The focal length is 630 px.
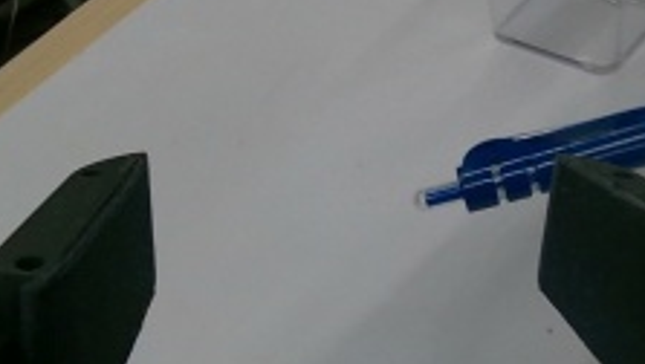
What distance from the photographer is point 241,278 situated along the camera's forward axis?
26.0cm

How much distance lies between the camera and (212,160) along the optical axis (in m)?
0.307

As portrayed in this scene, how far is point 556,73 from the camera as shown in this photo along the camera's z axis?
0.268 meters

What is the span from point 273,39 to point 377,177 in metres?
0.124

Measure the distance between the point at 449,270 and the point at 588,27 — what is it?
13.0 cm

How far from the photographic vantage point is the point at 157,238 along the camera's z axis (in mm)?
289

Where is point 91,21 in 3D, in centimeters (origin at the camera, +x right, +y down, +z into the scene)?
(-17.4, -12.0, 46.9)

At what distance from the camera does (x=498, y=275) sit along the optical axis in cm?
22.3

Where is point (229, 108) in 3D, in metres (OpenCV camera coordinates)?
(-0.048, -0.038, 0.326)

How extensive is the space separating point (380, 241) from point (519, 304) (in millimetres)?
59

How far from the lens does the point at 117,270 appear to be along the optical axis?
0.089 m

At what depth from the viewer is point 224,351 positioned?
242 millimetres

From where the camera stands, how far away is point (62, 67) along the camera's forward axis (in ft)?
1.448

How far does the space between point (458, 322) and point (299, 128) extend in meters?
0.125

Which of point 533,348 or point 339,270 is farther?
point 339,270

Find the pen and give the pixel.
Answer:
(577,143)

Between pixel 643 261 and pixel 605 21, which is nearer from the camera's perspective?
pixel 643 261

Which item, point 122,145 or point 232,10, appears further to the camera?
point 232,10
